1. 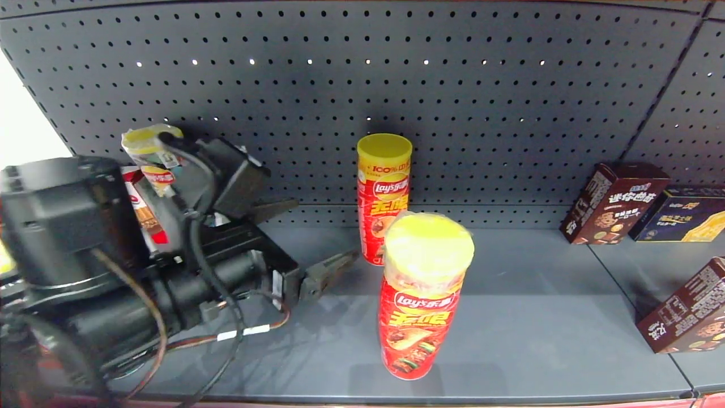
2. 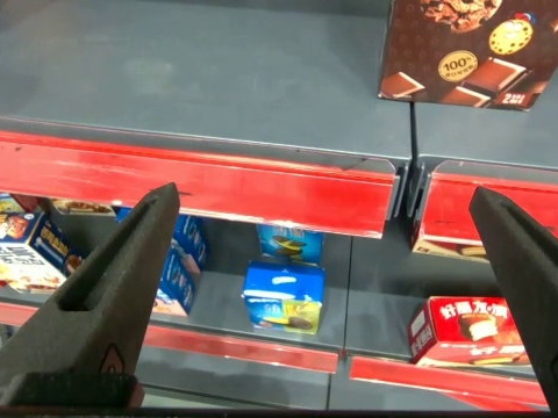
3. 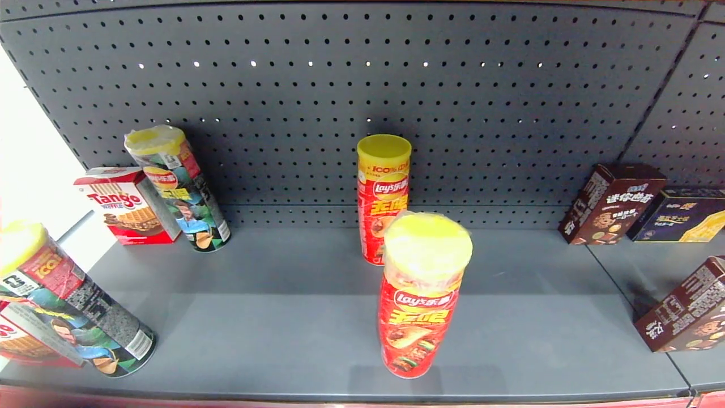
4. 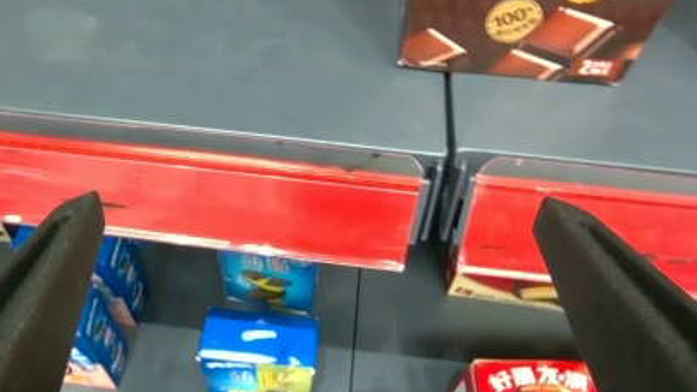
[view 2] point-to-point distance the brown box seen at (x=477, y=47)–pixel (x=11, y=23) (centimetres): 32.7
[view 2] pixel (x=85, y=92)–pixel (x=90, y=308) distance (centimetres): 21.0
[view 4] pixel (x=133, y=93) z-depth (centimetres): 22.5
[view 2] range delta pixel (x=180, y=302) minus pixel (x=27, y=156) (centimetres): 31.0
